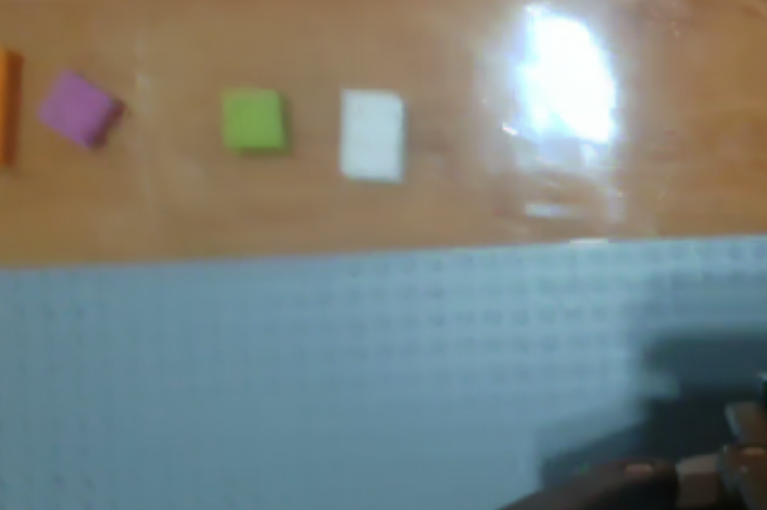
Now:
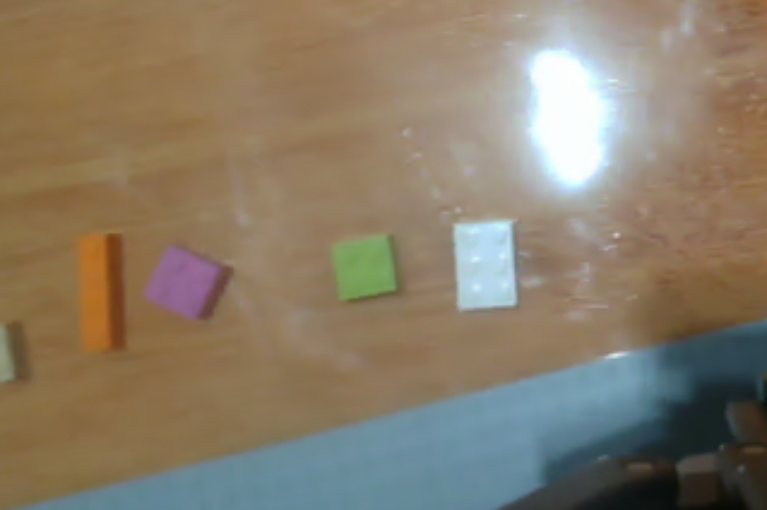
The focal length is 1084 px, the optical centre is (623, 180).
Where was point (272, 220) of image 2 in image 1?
[169, 61]
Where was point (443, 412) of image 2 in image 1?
[310, 270]
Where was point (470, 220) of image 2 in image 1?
[360, 90]
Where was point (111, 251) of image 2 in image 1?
[10, 69]
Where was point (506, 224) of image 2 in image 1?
[396, 101]
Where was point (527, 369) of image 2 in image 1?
[398, 241]
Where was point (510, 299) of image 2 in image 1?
[394, 174]
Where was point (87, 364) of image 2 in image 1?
out of view
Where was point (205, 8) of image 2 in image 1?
out of view
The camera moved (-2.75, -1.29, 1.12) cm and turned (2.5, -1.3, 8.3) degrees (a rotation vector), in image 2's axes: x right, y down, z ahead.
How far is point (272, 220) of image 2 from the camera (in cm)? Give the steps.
Match in image 1: (169, 61)
Lens distortion: small
Corrected for the turn = (169, 61) rotated by (-2.5, 1.3, -8.3) degrees = (190, 174)
Disparity in x = 190 − 272 = -82 px
Pixels from centre = 190 − 623 = -433 px
Depth = (focal length × move right − pixels from centre × move ahead) / disparity = (1084 × (-2.75) − (-433) × 1.12) / (-82) = (-2981 − (-484.96)) / (-82) = -2496.04 / (-82) = 30.4 cm
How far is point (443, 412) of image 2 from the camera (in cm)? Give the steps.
Match in image 1: (310, 270)
Lens distortion: small
Corrected for the turn = (310, 270) rotated by (-2.5, 1.3, -8.3) degrees = (354, 360)
Disparity in x = 354 − 443 = -89 px
Pixels from centre = 354 − 623 = -269 px
Depth = (focal length × move right − pixels from centre × move ahead) / disparity = (1084 × (-2.75) − (-269) × 1.12) / (-89) = (-2981 − (-301.28)) / (-89) = -2679.72 / (-89) = 30.1 cm
